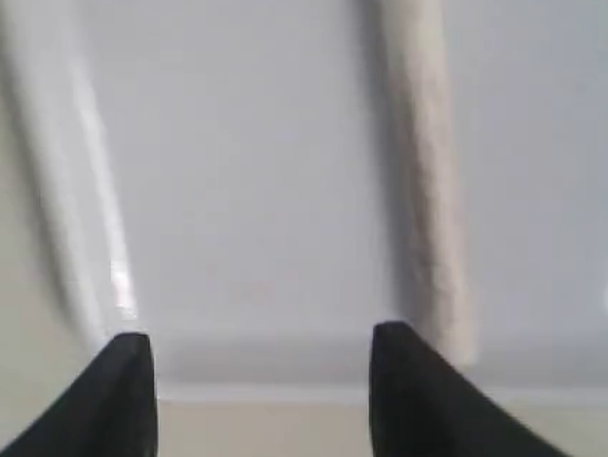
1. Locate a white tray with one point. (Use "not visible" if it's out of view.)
column 225, row 84
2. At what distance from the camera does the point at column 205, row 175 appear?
21.0cm
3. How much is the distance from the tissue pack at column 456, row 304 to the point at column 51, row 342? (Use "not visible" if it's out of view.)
not visible
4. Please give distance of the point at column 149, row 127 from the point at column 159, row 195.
2.2cm
